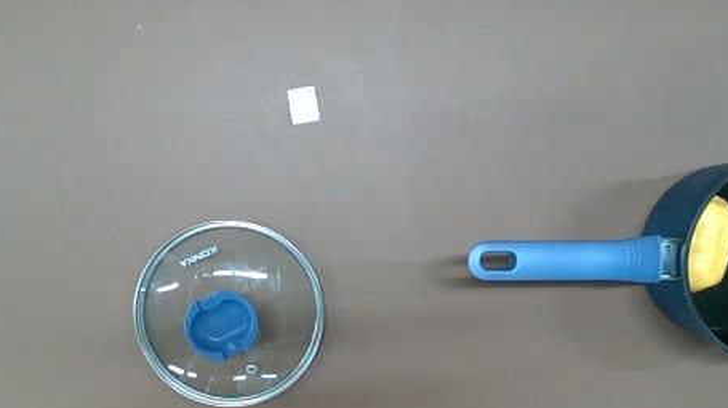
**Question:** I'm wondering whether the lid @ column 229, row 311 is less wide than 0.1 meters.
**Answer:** Nope.

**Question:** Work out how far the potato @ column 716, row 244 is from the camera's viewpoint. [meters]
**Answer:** 0.517 meters or so.

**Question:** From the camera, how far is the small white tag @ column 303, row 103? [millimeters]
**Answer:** I'd estimate 552 millimeters.

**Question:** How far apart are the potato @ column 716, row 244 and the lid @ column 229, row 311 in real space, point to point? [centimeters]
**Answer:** approx 41.1 centimeters

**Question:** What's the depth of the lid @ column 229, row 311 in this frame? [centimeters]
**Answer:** I'd estimate 51.4 centimeters.

